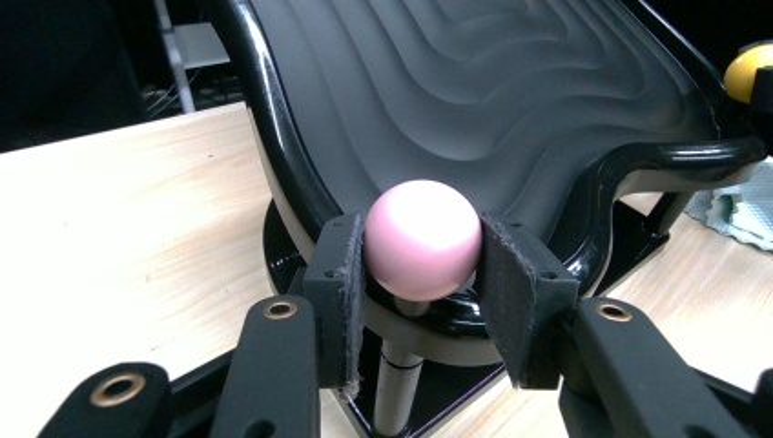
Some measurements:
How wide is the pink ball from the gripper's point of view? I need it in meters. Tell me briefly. Close to 0.026 meters.
